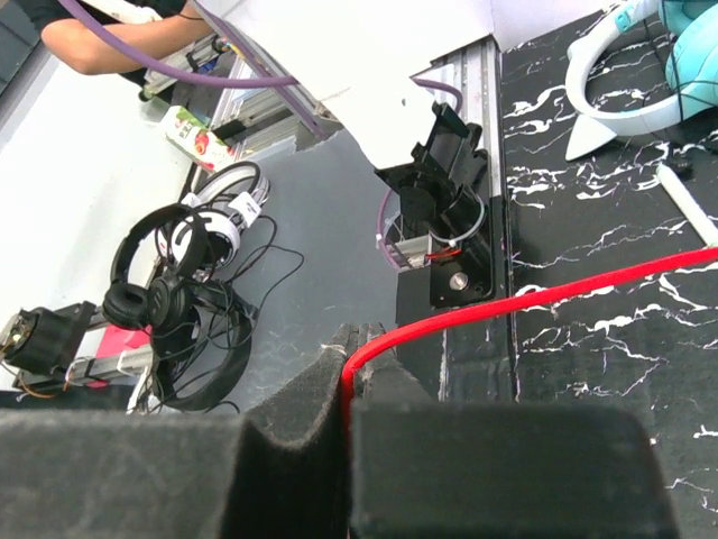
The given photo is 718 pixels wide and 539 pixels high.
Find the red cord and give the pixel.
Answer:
(626, 275)

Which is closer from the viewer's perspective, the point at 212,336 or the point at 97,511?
the point at 97,511

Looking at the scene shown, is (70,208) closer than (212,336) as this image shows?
No

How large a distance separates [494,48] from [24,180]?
1689 mm

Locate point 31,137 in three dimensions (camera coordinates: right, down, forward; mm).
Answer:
(-1188, -480, 1824)

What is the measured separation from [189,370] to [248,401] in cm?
13.6

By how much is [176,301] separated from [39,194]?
1.401m

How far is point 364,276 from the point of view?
0.589 metres

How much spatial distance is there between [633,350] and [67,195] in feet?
6.135

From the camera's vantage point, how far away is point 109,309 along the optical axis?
0.662m

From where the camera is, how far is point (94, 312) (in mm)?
917

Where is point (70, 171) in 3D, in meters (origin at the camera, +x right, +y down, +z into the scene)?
(-1.030, -0.351, 1.787)

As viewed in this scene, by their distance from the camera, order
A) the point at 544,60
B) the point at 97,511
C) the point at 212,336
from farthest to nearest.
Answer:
the point at 212,336 > the point at 544,60 > the point at 97,511

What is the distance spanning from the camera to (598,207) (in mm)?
452

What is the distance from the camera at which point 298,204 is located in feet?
2.444

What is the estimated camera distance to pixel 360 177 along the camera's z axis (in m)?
0.690

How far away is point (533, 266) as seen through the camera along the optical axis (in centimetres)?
46.2

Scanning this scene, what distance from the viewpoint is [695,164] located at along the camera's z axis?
1.367ft
